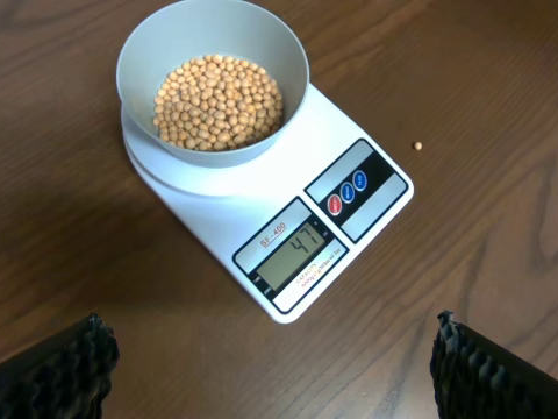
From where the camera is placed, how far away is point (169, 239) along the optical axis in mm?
284

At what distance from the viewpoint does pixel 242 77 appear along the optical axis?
0.930 ft

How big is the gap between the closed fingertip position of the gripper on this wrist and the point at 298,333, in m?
0.183

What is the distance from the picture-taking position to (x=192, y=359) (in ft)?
0.847

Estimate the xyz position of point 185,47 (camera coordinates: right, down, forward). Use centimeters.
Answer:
(-6.9, -12.0, 27.9)

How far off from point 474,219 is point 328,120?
0.145m

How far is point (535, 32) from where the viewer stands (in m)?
0.385

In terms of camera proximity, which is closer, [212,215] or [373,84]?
[212,215]

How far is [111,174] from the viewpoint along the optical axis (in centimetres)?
29.7

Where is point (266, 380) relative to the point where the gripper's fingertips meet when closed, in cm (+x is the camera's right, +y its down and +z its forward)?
(-0.7, 8.3, 16.2)

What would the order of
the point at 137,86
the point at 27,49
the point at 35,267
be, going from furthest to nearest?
the point at 27,49 → the point at 35,267 → the point at 137,86

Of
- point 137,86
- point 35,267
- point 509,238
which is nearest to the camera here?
point 137,86

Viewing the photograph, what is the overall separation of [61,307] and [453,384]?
26.2 centimetres

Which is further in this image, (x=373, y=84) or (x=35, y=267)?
(x=373, y=84)

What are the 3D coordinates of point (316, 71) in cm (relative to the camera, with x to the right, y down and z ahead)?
(3.5, -12.6, 34.6)

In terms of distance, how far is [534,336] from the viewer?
11.08 inches

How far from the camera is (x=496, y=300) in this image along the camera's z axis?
0.289m

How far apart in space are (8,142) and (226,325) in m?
0.227

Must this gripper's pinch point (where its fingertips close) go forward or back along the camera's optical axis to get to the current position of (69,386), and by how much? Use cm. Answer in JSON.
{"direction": "back", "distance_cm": 1.7}

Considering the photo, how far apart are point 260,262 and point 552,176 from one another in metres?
0.270

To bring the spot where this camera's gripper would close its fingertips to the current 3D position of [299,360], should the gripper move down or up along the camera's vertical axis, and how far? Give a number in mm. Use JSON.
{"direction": "down", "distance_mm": 71}

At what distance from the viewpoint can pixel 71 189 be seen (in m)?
0.291

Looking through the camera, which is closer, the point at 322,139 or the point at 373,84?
the point at 322,139

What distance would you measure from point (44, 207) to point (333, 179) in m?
0.220

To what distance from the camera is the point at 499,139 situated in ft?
1.107

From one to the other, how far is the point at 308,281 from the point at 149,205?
0.135 meters

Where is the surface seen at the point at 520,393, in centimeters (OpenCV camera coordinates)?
(4.3, 3.3, 6.6)
